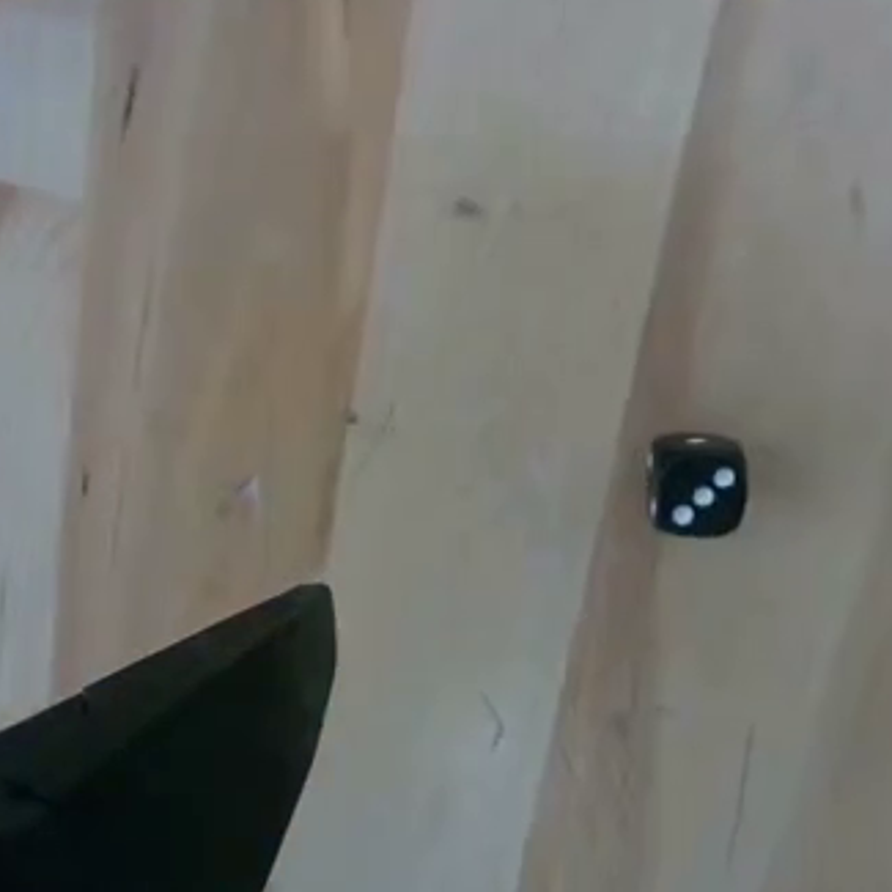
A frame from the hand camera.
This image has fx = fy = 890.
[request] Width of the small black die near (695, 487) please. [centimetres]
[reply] 1.5 cm
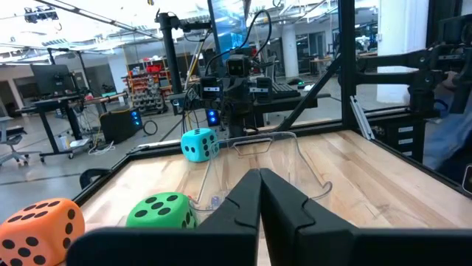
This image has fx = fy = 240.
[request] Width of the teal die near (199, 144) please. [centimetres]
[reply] 11.4 cm
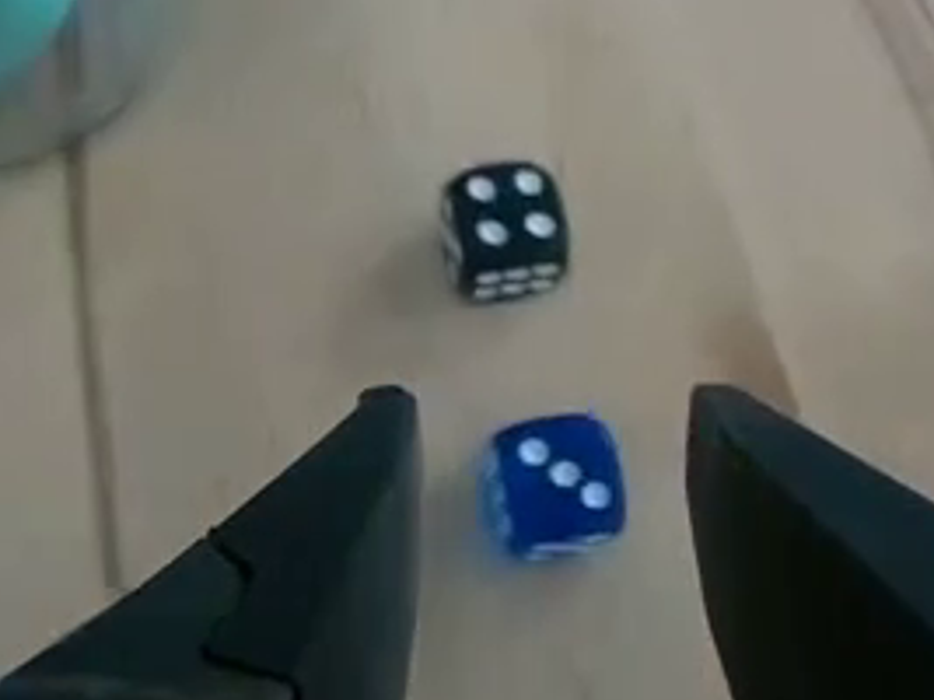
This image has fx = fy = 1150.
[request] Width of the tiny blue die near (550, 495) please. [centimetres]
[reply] 1.5 cm
